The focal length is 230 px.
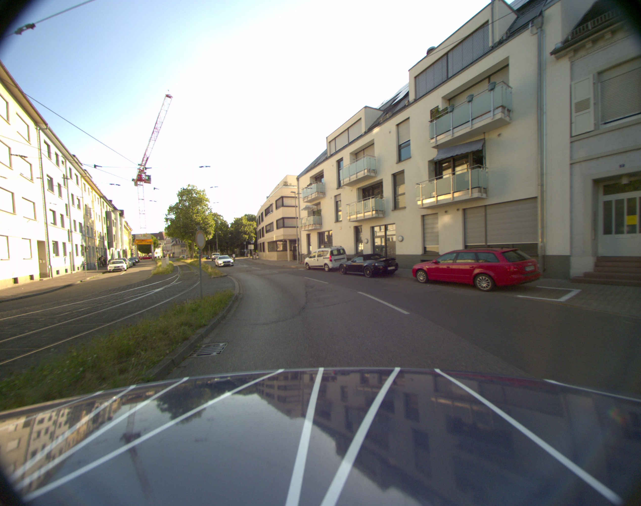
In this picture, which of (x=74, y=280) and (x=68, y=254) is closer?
(x=74, y=280)

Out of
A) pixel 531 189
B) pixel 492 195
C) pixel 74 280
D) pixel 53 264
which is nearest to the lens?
pixel 531 189

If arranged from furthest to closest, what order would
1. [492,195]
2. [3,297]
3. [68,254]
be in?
[68,254], [3,297], [492,195]

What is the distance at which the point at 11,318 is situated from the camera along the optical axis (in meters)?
7.38

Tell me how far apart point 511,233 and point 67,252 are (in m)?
38.0

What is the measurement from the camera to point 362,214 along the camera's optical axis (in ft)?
54.0

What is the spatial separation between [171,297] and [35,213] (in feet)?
61.5

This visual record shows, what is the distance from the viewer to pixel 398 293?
354 inches

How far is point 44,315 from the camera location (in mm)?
7639

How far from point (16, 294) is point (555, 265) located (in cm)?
2594

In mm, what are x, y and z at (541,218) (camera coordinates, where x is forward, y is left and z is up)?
(8823, -8625, 1440)

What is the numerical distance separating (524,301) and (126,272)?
34485 mm

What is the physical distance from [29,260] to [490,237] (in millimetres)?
29885

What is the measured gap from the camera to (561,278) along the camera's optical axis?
8525mm

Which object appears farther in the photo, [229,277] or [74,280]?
[74,280]

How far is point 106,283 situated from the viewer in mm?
16554

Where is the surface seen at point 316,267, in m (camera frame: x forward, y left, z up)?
(18.23, 0.39, -1.01)

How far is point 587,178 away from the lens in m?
7.91

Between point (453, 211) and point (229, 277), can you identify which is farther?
point (229, 277)

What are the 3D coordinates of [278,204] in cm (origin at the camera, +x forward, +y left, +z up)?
(3435, 659, 779)

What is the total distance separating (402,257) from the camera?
1478 centimetres

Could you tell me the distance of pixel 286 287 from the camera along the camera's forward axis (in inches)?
419

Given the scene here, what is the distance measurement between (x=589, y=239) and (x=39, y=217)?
34.2m
